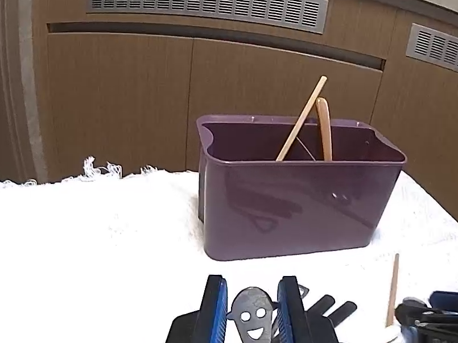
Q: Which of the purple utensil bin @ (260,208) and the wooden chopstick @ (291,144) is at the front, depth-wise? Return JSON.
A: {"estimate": "purple utensil bin"}
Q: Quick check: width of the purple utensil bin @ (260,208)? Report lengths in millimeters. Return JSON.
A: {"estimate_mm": 121}
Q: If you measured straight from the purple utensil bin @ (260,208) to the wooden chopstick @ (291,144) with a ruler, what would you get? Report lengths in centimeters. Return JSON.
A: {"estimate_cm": 8.1}
